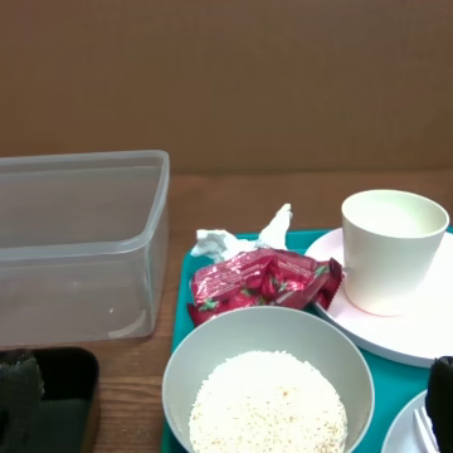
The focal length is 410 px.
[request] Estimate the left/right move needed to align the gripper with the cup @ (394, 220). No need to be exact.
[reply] Right by 13 centimeters.
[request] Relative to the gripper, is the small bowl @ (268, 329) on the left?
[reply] No.
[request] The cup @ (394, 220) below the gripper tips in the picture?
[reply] No.
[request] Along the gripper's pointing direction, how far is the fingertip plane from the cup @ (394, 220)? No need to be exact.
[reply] 23 centimeters.
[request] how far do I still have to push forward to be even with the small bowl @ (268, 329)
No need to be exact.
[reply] 15 centimeters.
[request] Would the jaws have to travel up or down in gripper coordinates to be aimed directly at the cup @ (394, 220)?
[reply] Down.
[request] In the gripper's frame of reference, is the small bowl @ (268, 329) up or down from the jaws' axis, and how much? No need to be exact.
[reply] Down by 12 centimeters.
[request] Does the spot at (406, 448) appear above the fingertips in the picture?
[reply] No.
